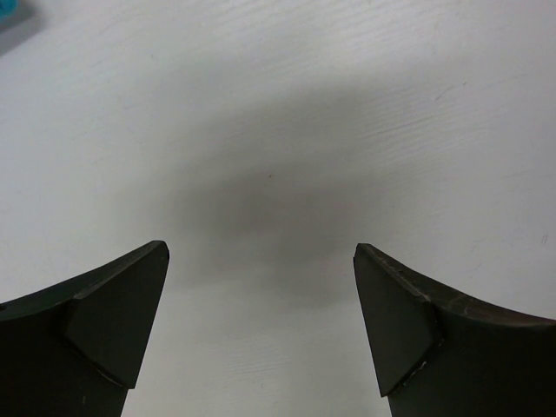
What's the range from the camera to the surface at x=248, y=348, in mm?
270 mm
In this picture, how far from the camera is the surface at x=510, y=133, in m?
0.180 m
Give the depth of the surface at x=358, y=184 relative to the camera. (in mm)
199 mm
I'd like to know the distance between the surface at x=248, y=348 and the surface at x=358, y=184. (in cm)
15.9 cm
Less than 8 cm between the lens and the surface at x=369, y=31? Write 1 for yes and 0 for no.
0
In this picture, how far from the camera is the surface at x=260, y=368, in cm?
28.0 cm
